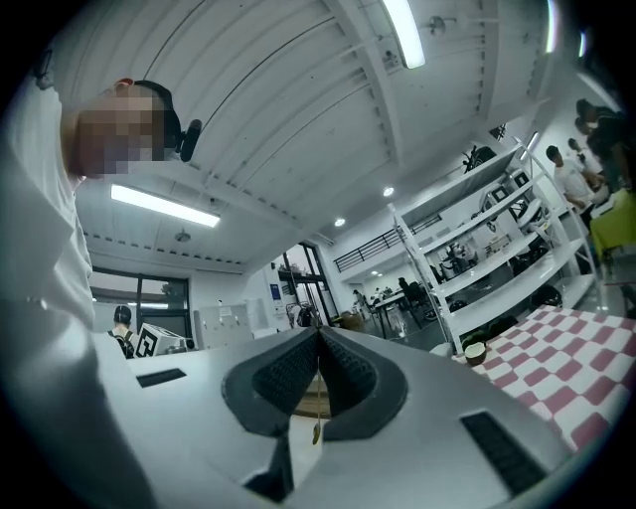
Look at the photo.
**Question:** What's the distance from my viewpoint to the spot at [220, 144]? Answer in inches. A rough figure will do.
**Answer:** Roughly 44 in.

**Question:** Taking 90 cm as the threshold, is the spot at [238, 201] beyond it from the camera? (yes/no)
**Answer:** Yes.

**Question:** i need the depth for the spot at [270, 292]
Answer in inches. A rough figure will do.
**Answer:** Roughly 154 in.

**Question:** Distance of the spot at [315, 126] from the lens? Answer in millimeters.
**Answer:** Roughly 1302 mm.

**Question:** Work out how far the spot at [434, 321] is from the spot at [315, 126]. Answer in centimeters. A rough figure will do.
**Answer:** Roughly 368 cm.

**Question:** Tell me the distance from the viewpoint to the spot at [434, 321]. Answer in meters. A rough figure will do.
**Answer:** Roughly 2.38 m.

